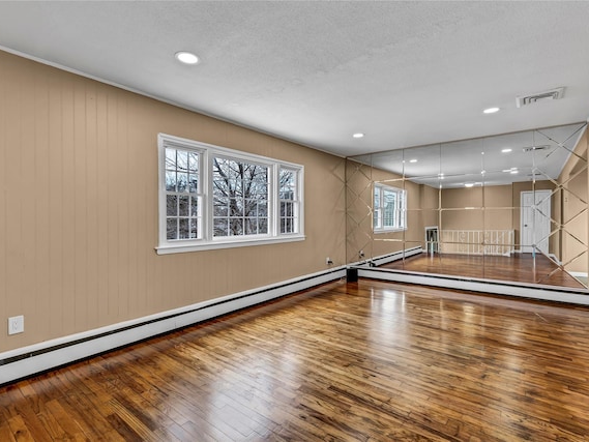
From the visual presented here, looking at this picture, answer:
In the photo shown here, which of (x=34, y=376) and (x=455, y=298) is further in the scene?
(x=455, y=298)

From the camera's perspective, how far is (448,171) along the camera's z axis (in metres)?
6.35

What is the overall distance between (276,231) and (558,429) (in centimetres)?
377

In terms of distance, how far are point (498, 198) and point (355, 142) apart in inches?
142

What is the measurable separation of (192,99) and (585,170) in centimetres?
553

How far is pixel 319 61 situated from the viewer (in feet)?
8.35

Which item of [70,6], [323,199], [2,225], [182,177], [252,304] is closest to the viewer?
[70,6]

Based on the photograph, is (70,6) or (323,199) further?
(323,199)

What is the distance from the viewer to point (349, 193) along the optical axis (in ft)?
21.5

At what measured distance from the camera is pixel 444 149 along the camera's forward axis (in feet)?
17.8

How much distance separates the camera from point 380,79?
288cm

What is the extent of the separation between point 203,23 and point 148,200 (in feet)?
6.18

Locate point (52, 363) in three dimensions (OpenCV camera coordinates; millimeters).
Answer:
(-2045, 1207, 2563)

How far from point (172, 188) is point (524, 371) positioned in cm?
382

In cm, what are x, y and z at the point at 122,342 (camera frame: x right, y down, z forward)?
(-170, 120, 300)

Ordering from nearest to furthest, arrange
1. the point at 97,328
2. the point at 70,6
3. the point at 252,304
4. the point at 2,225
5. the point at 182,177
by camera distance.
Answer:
the point at 70,6 → the point at 2,225 → the point at 97,328 → the point at 182,177 → the point at 252,304

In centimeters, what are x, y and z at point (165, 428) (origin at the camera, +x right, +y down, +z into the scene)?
(-79, 126, 183)

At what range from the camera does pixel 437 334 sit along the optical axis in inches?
127

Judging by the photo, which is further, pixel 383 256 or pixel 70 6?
pixel 383 256

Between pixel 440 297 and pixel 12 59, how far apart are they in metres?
5.69

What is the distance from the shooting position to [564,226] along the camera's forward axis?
4.52 metres

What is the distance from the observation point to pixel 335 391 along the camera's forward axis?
85.6 inches

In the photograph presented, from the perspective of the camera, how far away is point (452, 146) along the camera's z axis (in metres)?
5.28
